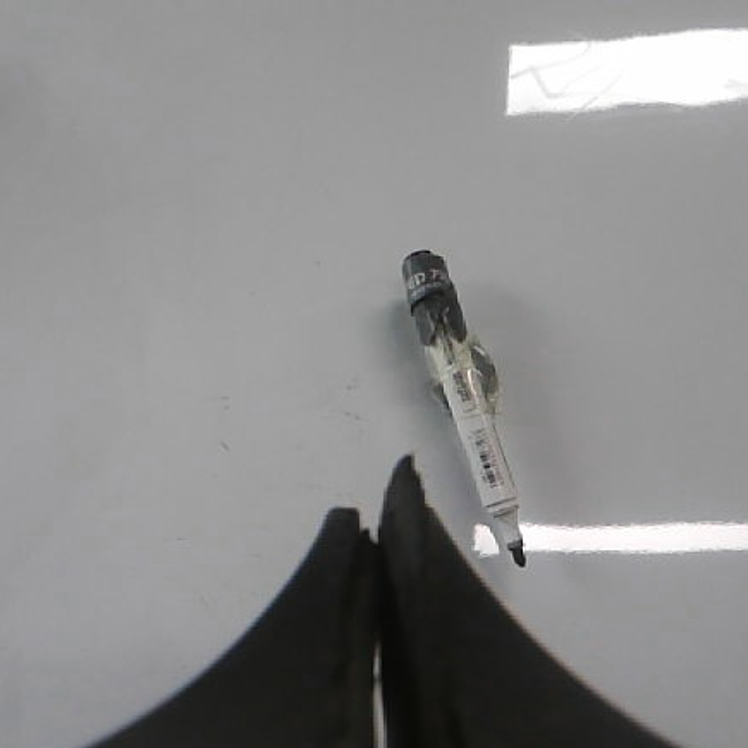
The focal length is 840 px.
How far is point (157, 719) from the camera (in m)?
0.067
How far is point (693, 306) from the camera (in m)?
0.377
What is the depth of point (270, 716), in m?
0.067
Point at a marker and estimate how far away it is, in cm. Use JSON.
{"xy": [461, 368], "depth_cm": 35.0}
